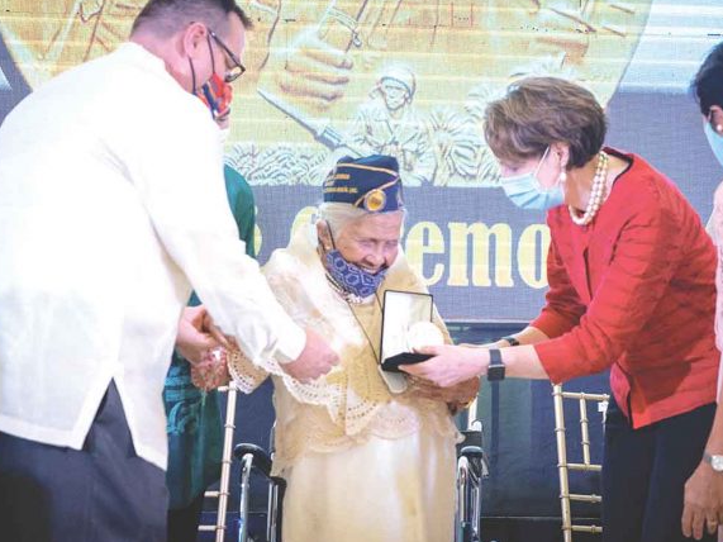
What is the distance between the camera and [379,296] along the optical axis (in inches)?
137

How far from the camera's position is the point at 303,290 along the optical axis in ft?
11.3

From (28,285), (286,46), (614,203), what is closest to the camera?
(28,285)

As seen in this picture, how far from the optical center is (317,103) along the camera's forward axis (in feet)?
15.6

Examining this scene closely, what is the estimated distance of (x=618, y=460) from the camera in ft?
10.5

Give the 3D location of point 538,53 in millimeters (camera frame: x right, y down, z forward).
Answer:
(730, -894, 4772)

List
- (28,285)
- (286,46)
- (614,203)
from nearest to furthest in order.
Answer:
(28,285) → (614,203) → (286,46)

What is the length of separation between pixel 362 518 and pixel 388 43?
7.15 ft

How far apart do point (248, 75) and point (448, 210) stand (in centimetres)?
99

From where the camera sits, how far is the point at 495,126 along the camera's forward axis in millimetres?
3183

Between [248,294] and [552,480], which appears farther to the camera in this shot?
[552,480]

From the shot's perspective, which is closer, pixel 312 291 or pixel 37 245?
pixel 37 245

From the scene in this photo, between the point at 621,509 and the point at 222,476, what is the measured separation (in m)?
1.49

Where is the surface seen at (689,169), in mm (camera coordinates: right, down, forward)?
(1367, -425, 4822)

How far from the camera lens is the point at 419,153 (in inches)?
188

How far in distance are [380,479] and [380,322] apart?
1.52ft

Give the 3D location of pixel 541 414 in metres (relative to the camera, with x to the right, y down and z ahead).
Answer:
(0.74, 0.59, 4.78)

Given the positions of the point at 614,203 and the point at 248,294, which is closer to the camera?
the point at 248,294

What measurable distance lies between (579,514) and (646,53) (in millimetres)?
1944

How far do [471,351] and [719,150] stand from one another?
0.86m

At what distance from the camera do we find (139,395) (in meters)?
2.50

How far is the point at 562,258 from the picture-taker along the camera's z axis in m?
3.41

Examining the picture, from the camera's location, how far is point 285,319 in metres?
2.64
